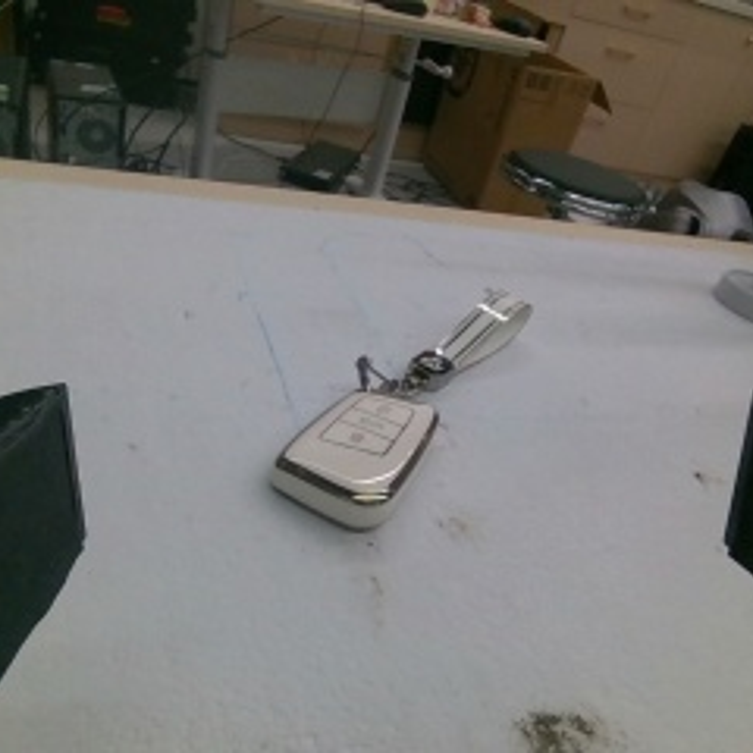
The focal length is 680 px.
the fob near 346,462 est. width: 38mm
